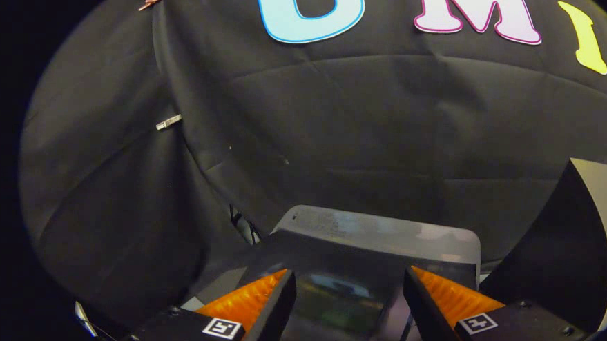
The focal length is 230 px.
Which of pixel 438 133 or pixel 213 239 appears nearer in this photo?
pixel 438 133

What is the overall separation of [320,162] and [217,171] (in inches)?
18.51

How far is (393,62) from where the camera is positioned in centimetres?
47.1

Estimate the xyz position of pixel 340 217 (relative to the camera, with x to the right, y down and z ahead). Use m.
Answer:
(0.063, 0.095, 0.383)

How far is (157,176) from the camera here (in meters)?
0.795

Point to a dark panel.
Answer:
(558, 254)

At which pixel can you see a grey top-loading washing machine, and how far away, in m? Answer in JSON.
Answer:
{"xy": [378, 230], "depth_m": 0.333}

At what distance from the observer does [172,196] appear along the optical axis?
0.864 metres

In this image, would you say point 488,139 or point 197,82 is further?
point 197,82

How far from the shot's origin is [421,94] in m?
0.488

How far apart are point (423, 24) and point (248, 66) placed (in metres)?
0.514

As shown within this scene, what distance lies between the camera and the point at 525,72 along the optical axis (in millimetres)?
302

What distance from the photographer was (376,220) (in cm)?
34.7

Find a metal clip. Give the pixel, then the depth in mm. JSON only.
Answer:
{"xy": [168, 122], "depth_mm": 768}

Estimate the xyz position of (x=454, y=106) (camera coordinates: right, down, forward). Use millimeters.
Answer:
(375, -197, 463)

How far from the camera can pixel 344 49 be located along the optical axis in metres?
0.500

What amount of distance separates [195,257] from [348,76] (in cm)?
113.1

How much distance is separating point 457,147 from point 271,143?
0.587 m

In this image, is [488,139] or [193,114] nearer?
[488,139]

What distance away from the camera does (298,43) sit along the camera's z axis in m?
0.532
